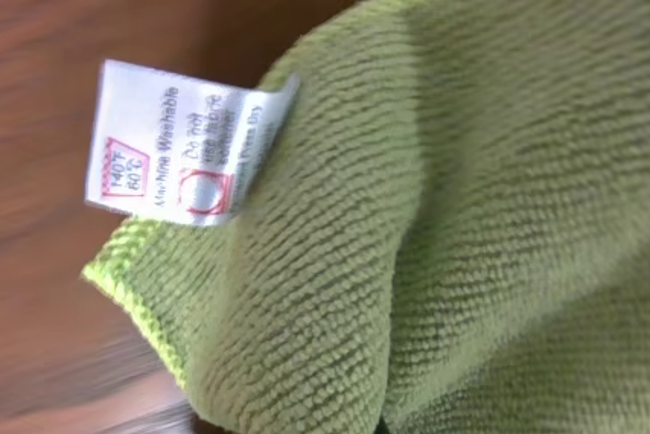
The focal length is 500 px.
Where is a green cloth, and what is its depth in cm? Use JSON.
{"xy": [510, 268], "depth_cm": 9.3}
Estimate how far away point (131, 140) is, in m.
0.09
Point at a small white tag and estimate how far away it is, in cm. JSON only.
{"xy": [186, 128], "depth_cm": 9.0}
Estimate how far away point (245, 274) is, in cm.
8.4
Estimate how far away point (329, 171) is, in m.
0.08
